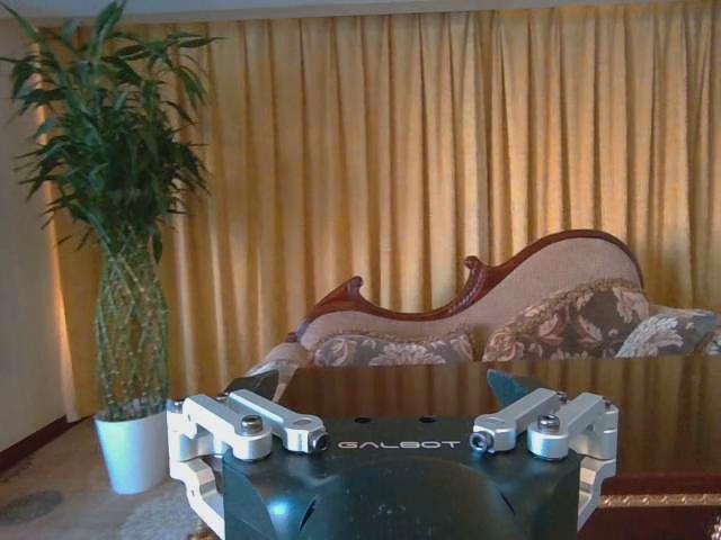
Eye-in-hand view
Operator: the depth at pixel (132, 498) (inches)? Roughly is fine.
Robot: about 75 inches
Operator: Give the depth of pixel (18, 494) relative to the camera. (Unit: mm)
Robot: about 1996 millimetres
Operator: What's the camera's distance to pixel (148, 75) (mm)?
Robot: about 2115 millimetres
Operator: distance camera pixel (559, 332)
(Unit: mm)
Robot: about 1839 millimetres
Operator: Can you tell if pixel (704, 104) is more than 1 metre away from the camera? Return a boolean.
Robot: true
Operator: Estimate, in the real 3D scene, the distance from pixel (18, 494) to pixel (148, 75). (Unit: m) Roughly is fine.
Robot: about 2.03 metres
